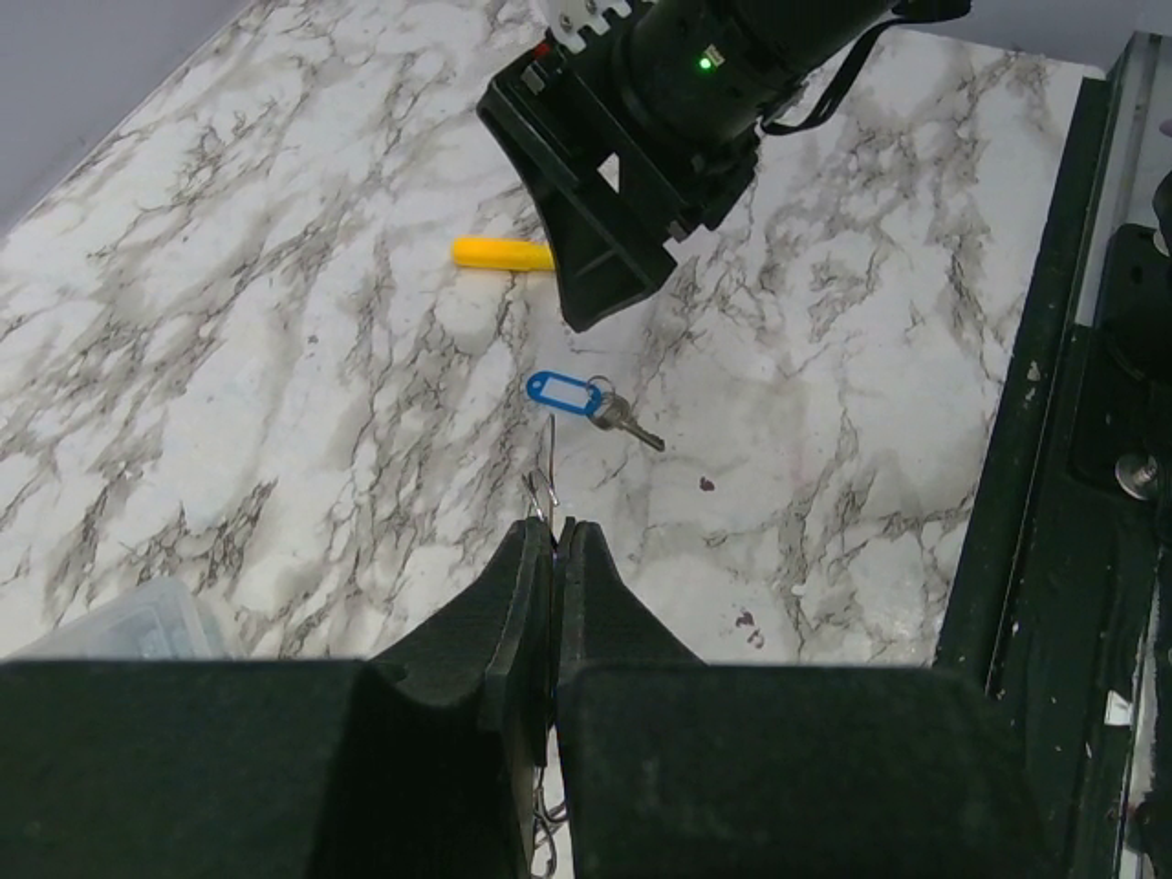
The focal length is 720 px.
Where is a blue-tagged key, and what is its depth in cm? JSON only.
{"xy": [572, 394], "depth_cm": 44.1}
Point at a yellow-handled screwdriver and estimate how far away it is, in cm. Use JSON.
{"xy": [502, 255], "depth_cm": 48.1}
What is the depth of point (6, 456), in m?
0.450
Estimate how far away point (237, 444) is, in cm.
44.4
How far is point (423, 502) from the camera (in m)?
0.417
